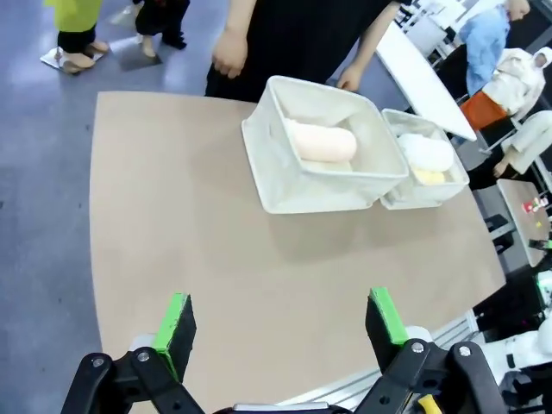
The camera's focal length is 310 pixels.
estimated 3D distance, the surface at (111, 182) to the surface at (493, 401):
51 cm
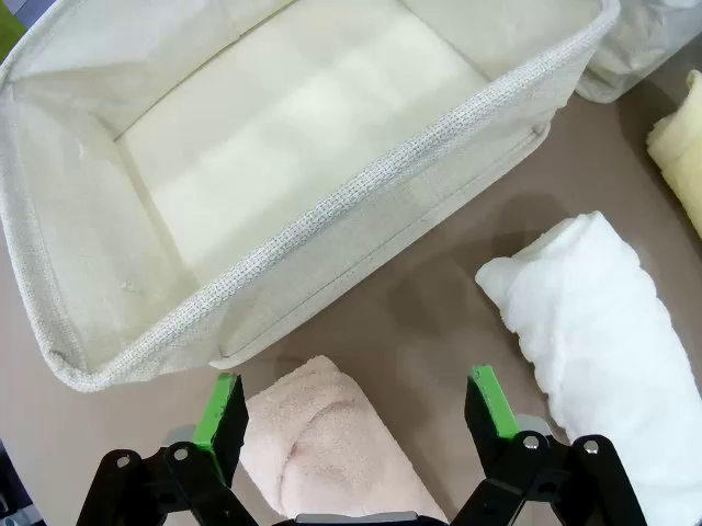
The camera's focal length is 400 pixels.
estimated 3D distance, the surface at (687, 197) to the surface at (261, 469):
30 cm
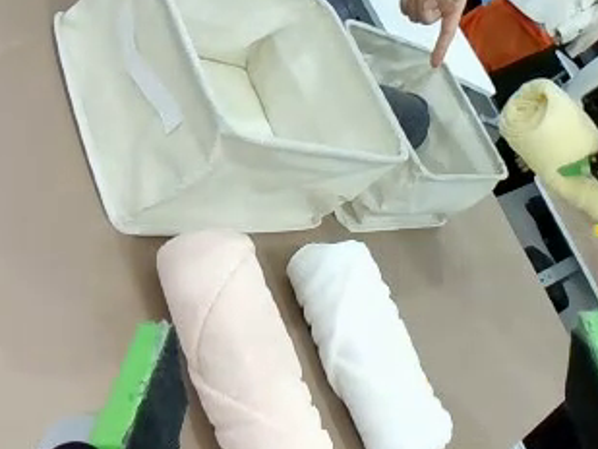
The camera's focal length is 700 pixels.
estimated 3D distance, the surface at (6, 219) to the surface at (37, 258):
3 cm
